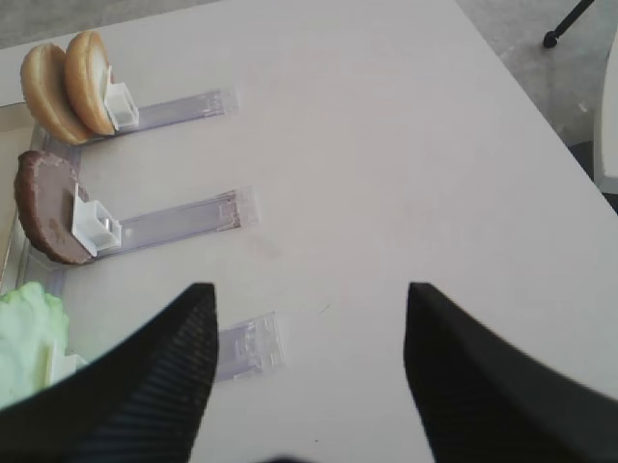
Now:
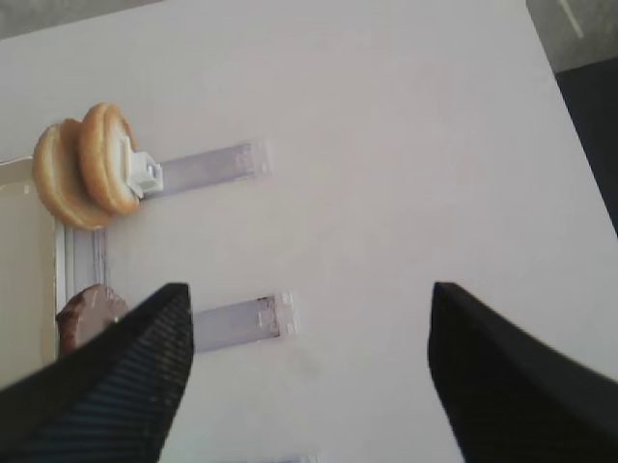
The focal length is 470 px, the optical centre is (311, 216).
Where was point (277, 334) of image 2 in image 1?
[238, 223]
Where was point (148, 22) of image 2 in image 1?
[139, 27]
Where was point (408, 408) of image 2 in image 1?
[369, 270]
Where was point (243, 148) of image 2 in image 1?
[214, 94]
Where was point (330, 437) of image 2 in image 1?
[289, 303]
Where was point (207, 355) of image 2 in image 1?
[166, 245]
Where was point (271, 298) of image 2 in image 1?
[232, 194]
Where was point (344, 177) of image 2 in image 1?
[302, 105]
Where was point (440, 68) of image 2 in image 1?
[382, 33]
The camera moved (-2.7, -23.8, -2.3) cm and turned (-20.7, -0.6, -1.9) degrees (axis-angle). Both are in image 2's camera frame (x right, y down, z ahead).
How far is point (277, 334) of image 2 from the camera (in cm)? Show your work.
Match in image 1: (238, 223)
Lens distortion: small
Corrected for the turn = (238, 223) rotated by (20.7, 0.6, 1.9) degrees = (241, 44)
Shift in y = 44 - 334 = -290 px
Pixels from centre = 44 - 216 = -172 px
Depth = (focal length * move down - pixels from centre * move ahead) / shift = (470 * (-23.8) - (-172) * (-2.3)) / (-290) = (-11186 - 395.6) / (-290) = -11581.6 / (-290) = 39.9 cm
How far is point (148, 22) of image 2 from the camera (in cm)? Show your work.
Match in image 1: (139, 27)
Lens distortion: small
Corrected for the turn = (139, 27) rotated by (20.7, 0.6, 1.9) degrees = (112, -223)
Shift in y = -223 - 22 = -245 px
Pixels from centre = -223 - 216 = -439 px
Depth = (focal length * move down - pixels from centre * move ahead) / shift = (470 * (-23.8) - (-439) * (-2.3)) / (-245) = (-11186 - 1009.7) / (-245) = -12195.7 / (-245) = 49.8 cm
